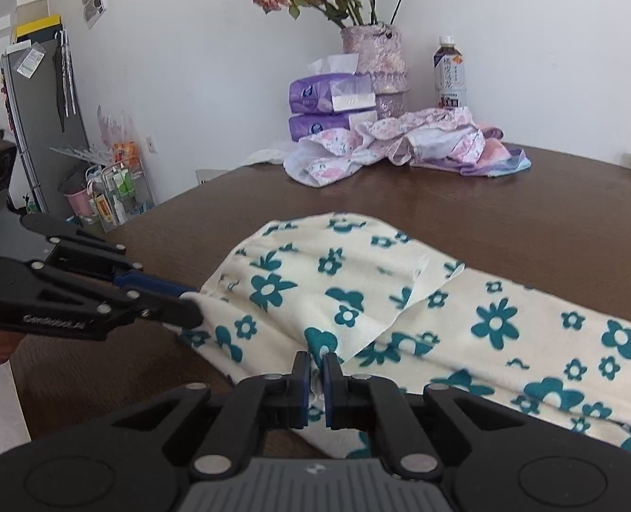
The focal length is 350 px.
**Question:** Tell me the distance from the camera to pixel 496,217. I need it in cm.
**Answer:** 32.5

**Question:** How far apart are pixel 373,87 and pixel 522,325 in real space, point to point? I need it in cm.
**Answer:** 52.8

**Question:** What's the 3D distance pixel 496,217 to pixel 147,246? I need it in cm.
**Answer:** 38.9

**Question:** Tell me the distance from the camera to pixel 147,246. I need it in cm.
**Answer:** 38.4

**Question:** Give the depth of pixel 513,292 relative to the camera. I need it in cm.
**Answer:** 19.4

**Question:** Depth reading at pixel 89,321? I need it in cm.
**Answer:** 15.2

